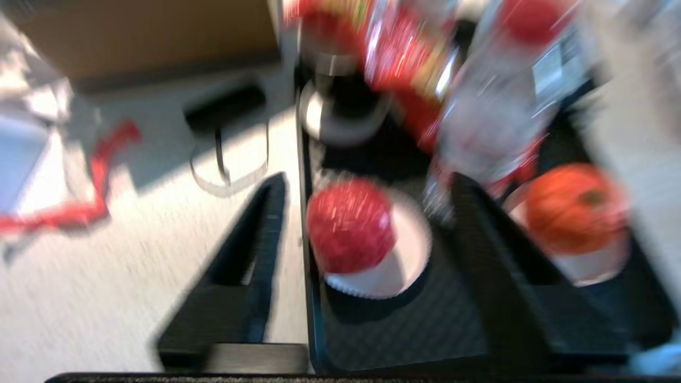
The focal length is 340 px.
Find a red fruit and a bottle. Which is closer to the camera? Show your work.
Red fruit: at (351, 233), depth ≈ 26.4 cm
Bottle: at (497, 117), depth ≈ 20.7 cm
Depths: 20.7 < 26.4
Closer: bottle
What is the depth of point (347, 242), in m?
0.265
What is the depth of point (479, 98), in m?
0.205
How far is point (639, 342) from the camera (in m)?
0.275
